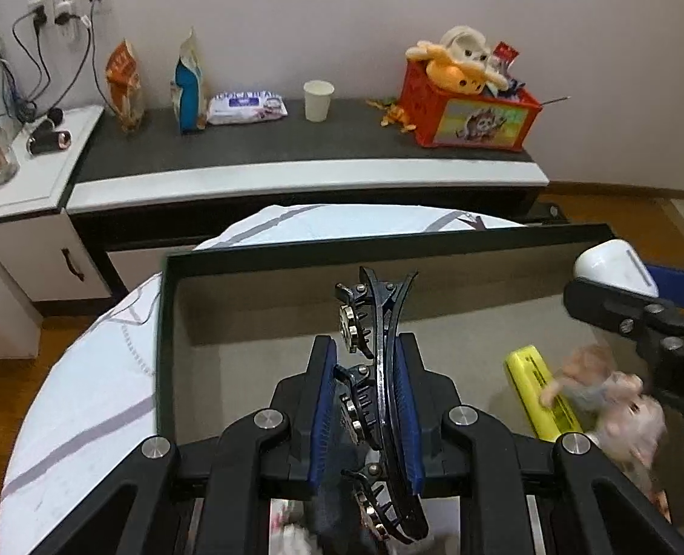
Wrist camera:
1. Estimate how far from the lens pixel (509,351) is. [centimetres]
21.3 centimeters.
2. In terms of distance to the camera, which is greater: pixel (164,297) or pixel (675,210)?
Pixel (675,210).
3. Range to pixel (540,303)? [centimetres]
23.6 centimeters.
4. Checking: how far is pixel (164,297) from pixel (427,59)? [centimetres]
82.9 centimeters.
5. How long would a straight line from pixel (675,210) to pixel (509,351) be? [centimetres]
258.7 centimeters.
6. How far is pixel (365,141) from where the picture was taken? [centimetres]
84.9 centimeters.
